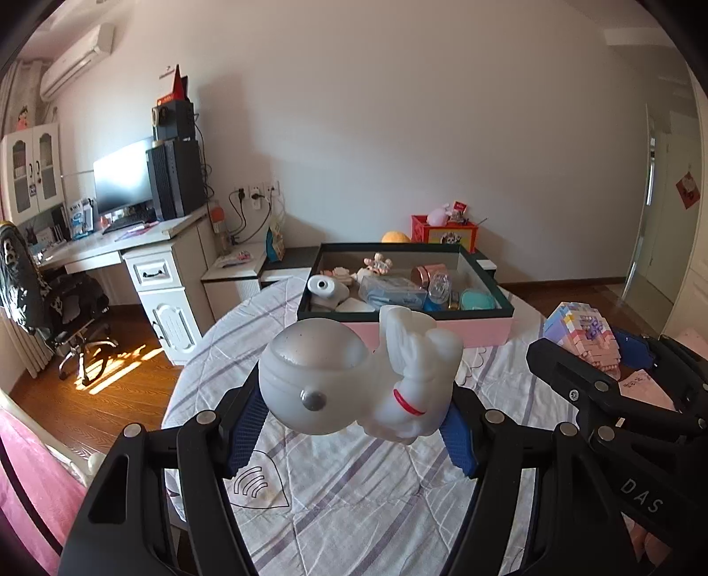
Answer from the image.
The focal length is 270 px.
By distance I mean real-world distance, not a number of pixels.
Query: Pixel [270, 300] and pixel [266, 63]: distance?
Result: 138.7cm
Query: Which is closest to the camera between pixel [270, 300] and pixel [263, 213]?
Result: pixel [270, 300]
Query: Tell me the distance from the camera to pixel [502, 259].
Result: 168.4cm
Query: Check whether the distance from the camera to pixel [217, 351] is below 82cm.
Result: yes
